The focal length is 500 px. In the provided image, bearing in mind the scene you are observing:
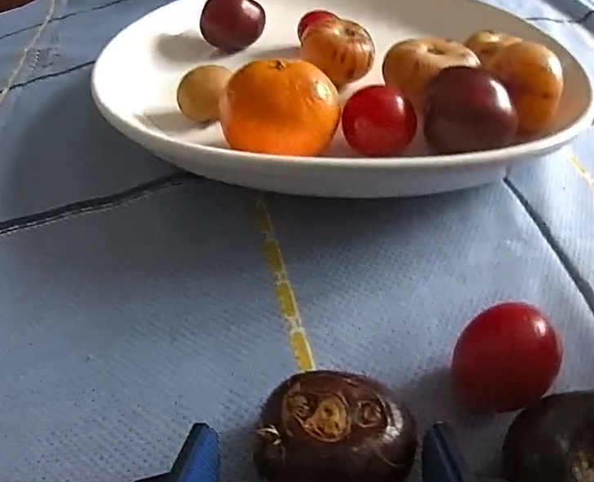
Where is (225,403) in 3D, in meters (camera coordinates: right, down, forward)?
(-0.021, 0.047, 0.141)

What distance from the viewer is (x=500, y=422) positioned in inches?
5.21

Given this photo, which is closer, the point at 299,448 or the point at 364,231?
the point at 299,448

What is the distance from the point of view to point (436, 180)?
0.165 meters

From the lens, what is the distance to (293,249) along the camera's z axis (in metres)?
0.184

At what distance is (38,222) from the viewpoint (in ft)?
0.668

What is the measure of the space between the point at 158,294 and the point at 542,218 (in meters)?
0.156

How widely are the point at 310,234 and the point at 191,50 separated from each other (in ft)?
0.559

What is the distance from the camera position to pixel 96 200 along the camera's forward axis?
0.211 meters

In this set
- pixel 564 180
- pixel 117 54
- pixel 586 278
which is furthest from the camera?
pixel 117 54

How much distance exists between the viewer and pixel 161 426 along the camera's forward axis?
13.6cm

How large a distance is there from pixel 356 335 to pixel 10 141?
0.762 ft

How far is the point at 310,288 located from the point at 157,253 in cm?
6.1

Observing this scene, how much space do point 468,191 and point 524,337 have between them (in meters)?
0.097

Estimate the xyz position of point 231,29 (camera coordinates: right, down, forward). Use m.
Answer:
(-0.040, -0.128, 0.282)

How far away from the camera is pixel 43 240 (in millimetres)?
195

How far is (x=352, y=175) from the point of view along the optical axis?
160 millimetres

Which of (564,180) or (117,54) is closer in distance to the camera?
(564,180)

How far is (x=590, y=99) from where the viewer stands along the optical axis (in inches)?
7.80

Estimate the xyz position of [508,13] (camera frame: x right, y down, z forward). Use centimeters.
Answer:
(13.6, -15.6, 28.8)

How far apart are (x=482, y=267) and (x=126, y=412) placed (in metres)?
0.133

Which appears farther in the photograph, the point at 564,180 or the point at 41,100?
the point at 41,100

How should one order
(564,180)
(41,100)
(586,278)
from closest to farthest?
(586,278)
(564,180)
(41,100)
